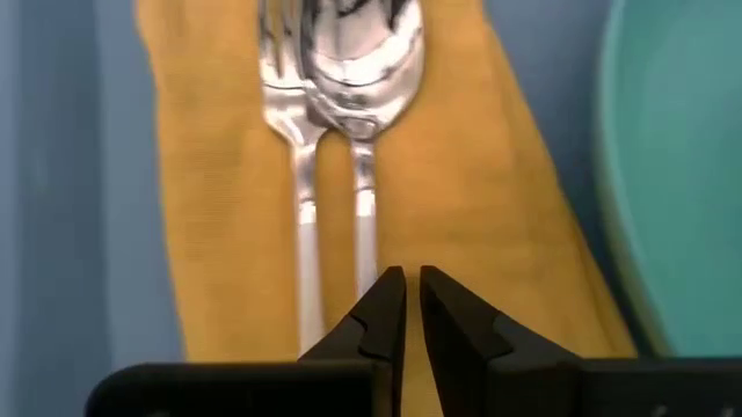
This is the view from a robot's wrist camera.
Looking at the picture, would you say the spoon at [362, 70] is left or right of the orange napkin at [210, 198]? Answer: right
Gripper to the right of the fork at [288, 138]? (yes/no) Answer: Yes
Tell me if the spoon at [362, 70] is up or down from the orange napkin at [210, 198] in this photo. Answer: up
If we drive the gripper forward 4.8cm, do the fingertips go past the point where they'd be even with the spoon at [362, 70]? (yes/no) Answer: Yes
